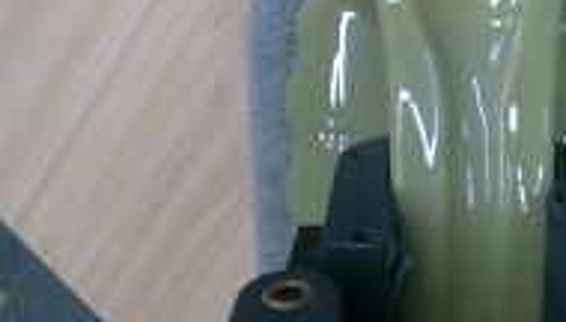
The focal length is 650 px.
Q: i need the depth for the surface at (543, 299)
A: 83 millimeters
Q: What's the camera's distance to the surface at (361, 34)?
A: 104 millimeters
Q: Guess how far the surface at (344, 46) is from the lens.
A: 108 millimeters
Q: the surface at (78, 43) further than 900 millimeters from cam
True or false?
A: False
Q: Camera-to-surface at (451, 87) range?
A: 85 millimeters
Q: Not the pixel distance, the real one: how far is the surface at (543, 299) from the surface at (78, 43)?
A: 363 millimeters
Q: The surface at (341, 40) is how far from the camera?
A: 108 millimeters
Q: From the camera, how far is the surface at (284, 64)?
A: 125 millimeters
